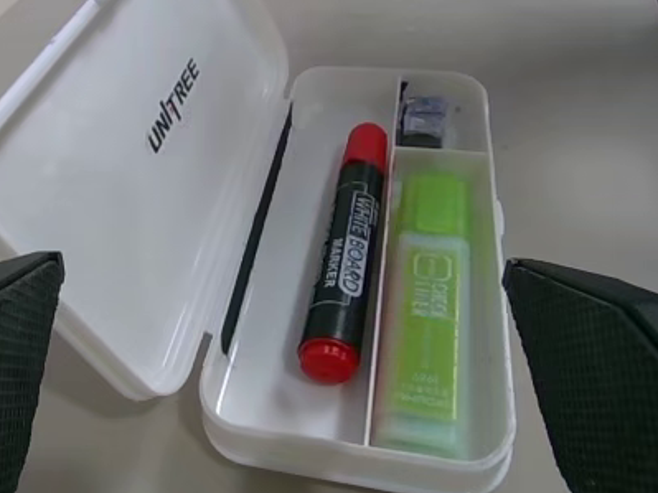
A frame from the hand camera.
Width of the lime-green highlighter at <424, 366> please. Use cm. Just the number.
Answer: 2.5
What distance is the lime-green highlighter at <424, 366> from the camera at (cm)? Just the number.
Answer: 18.8
